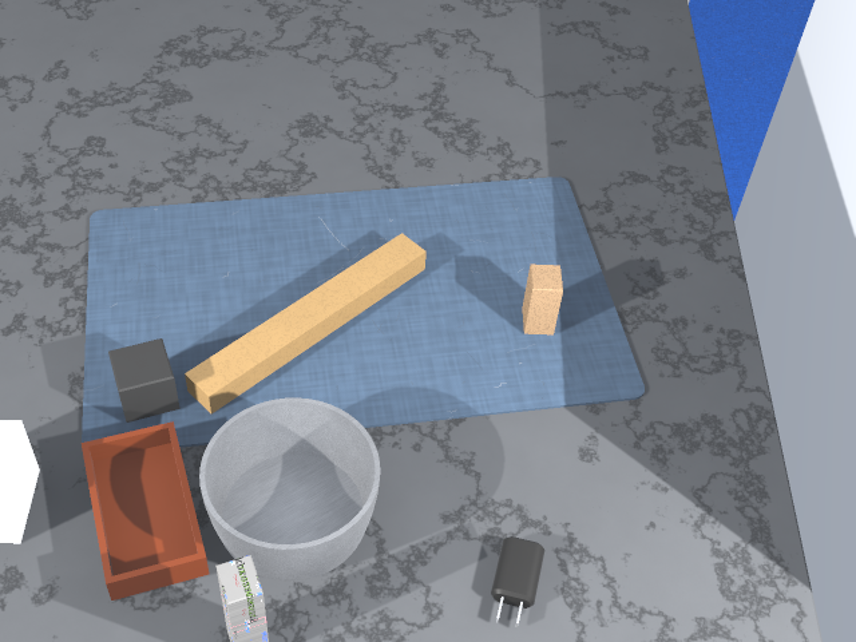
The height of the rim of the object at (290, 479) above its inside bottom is 52 millimetres.
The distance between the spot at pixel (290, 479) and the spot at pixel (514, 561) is 166 millimetres.
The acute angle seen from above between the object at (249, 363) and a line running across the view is 45 degrees.
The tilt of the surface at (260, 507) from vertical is 90 degrees.
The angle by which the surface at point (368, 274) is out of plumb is 90 degrees.
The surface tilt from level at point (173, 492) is 0 degrees.
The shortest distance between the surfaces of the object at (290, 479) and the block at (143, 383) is 63 millimetres.
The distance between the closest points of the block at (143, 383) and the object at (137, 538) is 24 millimetres.
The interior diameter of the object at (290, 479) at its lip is 109 millimetres.
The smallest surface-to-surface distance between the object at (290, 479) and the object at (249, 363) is 47 millimetres.
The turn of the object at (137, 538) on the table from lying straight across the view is 71 degrees.
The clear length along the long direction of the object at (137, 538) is 102 millimetres.
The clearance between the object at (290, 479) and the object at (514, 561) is 89 millimetres.
